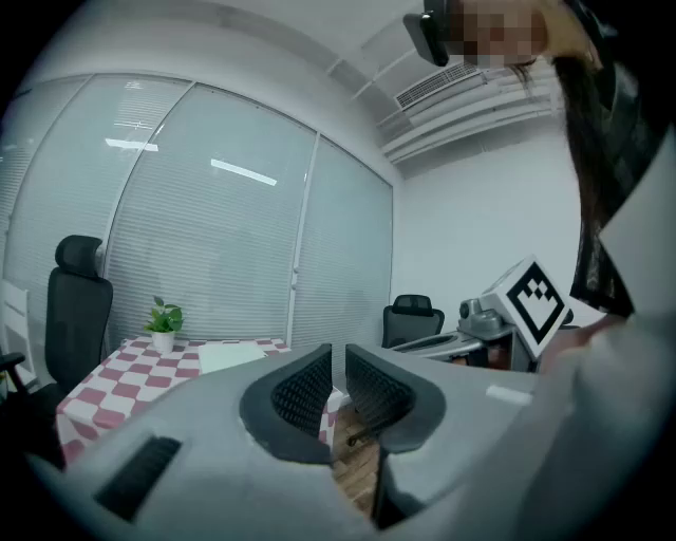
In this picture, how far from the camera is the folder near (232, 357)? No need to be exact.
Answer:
around 49 centimetres
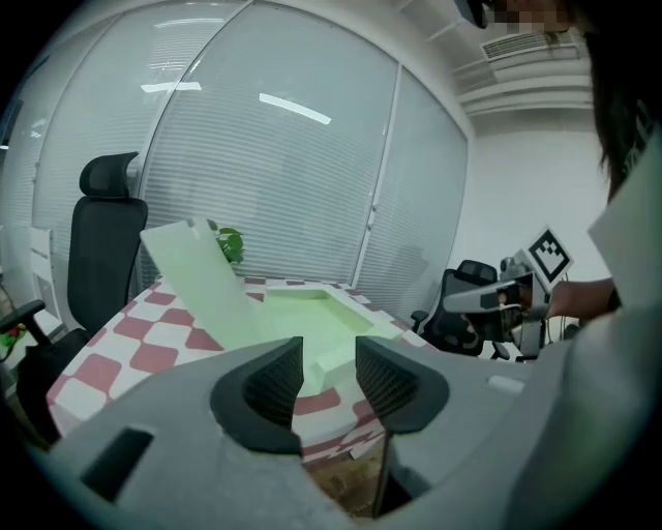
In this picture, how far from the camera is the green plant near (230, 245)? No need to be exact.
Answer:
around 45 centimetres
